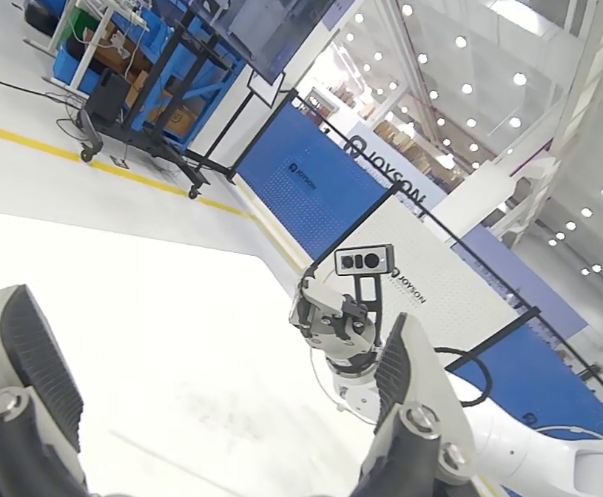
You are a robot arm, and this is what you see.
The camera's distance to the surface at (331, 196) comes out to 3.70 m.
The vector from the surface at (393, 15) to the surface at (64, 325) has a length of 6.94 m.
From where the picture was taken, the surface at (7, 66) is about 2.18 m away.
